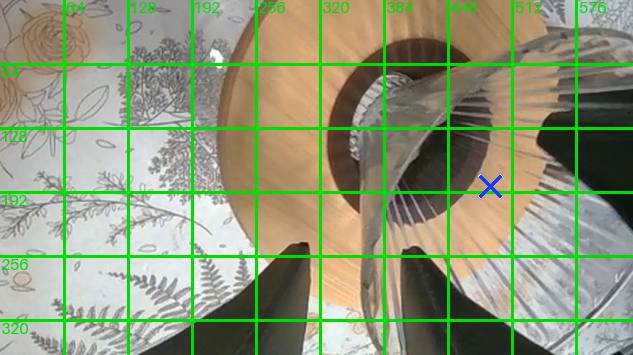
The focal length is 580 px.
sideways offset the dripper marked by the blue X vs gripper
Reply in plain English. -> About 1.8in right, I think.
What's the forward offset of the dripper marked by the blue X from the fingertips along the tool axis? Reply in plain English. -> Approximately 1.7in.
